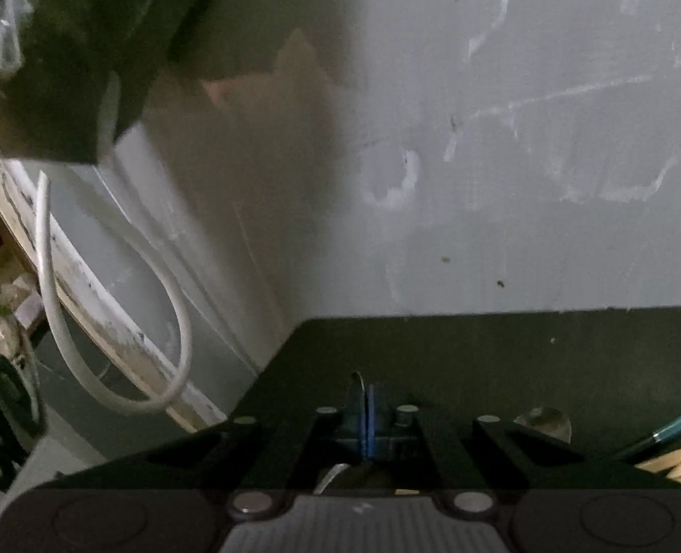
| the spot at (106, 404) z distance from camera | 13.4 inches |
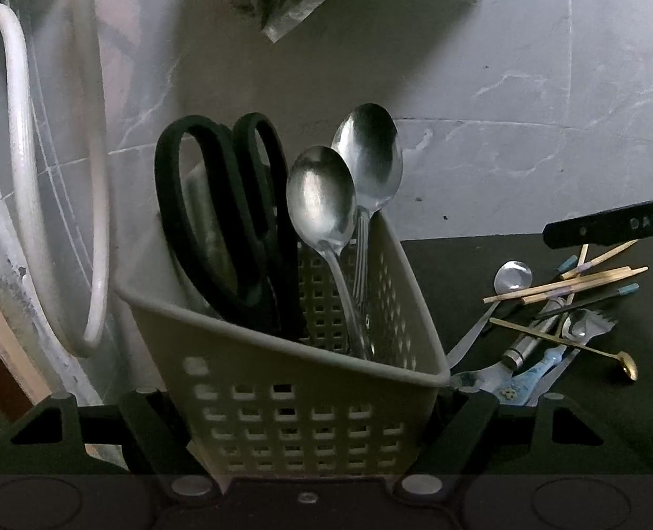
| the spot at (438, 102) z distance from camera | 14.7 inches |
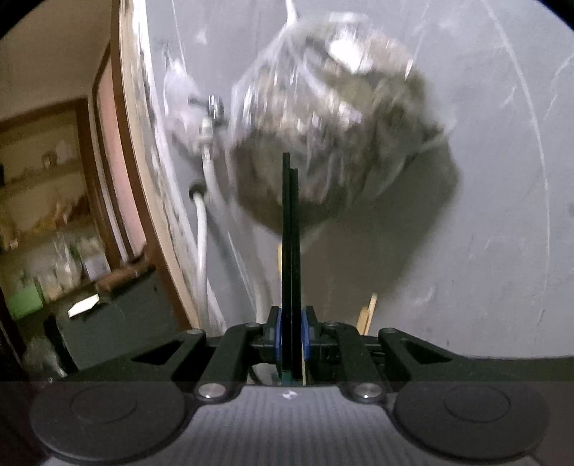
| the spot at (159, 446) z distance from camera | 1.3 inches |
